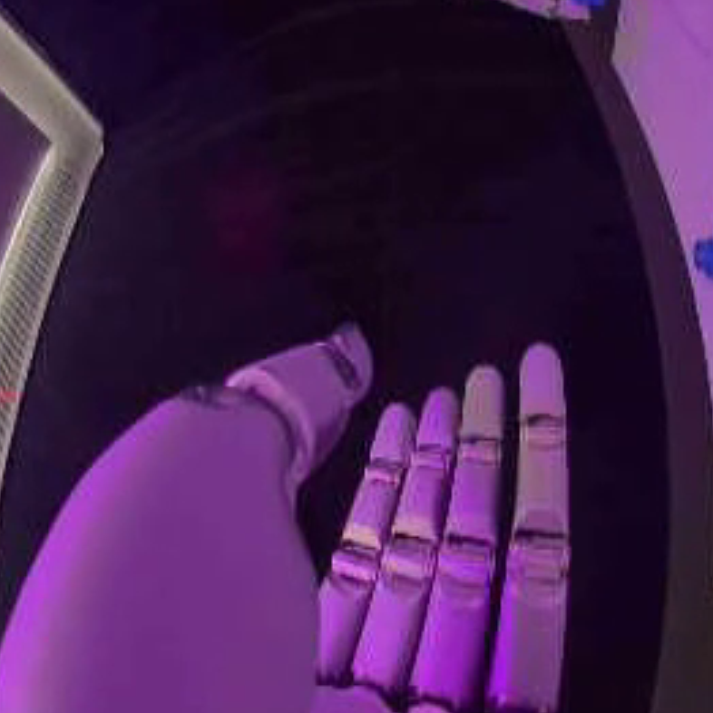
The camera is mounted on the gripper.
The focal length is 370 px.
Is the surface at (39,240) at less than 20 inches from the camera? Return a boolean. false
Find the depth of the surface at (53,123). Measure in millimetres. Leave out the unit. 1125
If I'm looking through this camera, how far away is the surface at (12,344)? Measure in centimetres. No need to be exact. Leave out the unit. 84
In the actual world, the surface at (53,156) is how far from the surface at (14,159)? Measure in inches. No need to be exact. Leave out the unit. 6
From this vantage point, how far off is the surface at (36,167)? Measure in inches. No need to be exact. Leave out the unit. 42
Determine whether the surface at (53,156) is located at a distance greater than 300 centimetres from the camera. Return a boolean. false
